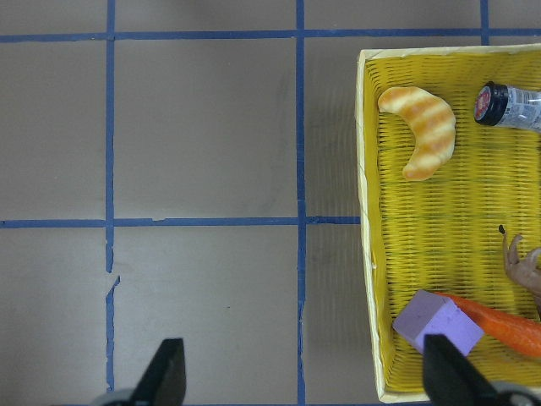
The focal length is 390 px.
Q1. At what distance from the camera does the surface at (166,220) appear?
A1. It's about 0.499 m away.

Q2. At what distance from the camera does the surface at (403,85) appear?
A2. It's about 0.474 m away.

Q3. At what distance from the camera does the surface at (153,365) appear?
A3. It's about 0.124 m away.

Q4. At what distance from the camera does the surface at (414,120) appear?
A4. It's about 0.459 m away.

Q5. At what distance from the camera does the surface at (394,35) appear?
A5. It's about 0.495 m away.

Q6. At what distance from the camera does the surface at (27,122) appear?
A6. It's about 0.501 m away.

